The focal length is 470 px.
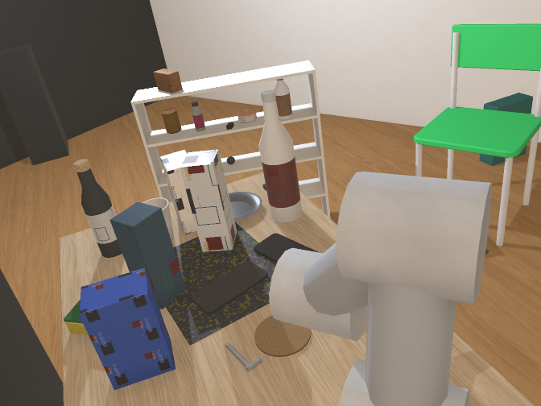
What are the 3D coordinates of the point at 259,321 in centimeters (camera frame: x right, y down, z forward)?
(-2.0, 21.0, 84.4)

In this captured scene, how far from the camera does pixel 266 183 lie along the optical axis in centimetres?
108.0

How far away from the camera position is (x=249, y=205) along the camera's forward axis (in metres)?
1.193

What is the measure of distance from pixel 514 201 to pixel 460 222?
2.285 m

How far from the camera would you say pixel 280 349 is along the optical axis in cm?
77.6

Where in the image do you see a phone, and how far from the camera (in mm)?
(229, 287), 923 mm

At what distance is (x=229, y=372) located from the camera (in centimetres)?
75.5

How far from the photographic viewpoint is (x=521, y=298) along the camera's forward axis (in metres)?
1.821

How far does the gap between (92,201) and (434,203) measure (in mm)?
823

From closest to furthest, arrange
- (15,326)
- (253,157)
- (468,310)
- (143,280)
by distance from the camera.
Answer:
(143,280) < (15,326) < (468,310) < (253,157)

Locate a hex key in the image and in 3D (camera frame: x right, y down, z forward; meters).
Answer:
[241,359], at (-0.046, 0.252, 0.763)

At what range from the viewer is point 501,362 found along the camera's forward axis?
1588mm

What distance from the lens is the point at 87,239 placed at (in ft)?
3.865

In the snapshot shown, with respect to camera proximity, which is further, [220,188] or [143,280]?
[220,188]

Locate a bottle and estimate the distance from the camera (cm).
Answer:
(278, 164), 103.5 cm

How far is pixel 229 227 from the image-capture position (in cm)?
103.0

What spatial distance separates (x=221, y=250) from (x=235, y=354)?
1.019 ft

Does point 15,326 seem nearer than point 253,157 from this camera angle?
Yes

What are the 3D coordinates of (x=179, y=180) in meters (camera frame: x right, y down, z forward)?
(-0.204, -0.052, 1.064)

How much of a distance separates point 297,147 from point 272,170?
1.312m

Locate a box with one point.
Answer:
[126,328]
